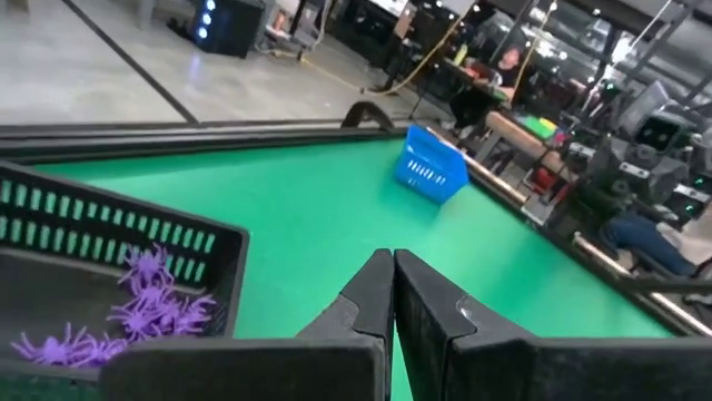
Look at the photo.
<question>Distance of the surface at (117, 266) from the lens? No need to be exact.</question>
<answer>9 inches</answer>
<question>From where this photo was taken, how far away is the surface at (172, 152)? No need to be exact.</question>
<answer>15 inches</answer>
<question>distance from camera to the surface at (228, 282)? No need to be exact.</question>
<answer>8 inches</answer>
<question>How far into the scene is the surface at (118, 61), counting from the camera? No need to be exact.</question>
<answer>94 inches</answer>
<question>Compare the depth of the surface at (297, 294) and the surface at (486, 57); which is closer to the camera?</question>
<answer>The surface at (297, 294)</answer>
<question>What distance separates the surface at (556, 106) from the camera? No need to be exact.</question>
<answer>164 inches</answer>
